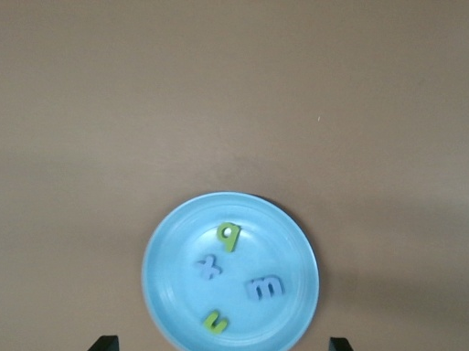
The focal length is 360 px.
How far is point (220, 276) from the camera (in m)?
0.41
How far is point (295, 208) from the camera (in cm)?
40.0
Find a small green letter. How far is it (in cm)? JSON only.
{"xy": [229, 238], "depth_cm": 40.7}
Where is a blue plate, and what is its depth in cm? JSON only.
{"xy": [229, 270], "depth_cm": 41.3}
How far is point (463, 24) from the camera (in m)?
0.36
